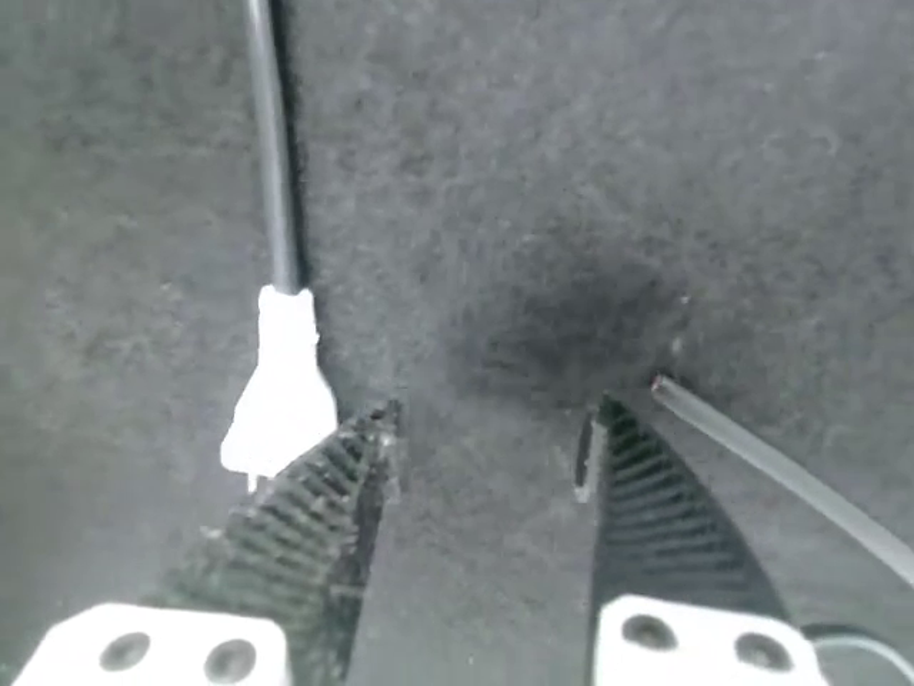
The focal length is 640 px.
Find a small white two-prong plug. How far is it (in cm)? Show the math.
Pixel: (279, 402)
Opposite edges: (247, 382), (335, 404)
Span in the image = sqrt((335 - 247)**2 + (404 - 382)**2) = 91 px
Actual span ~ 1.8 cm
Depth = focal length * actual span / span in the image = 640 * 1.8 / 91 = 12.7 cm
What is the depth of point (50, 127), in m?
0.10
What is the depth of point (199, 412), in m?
0.14
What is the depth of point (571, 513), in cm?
14.6
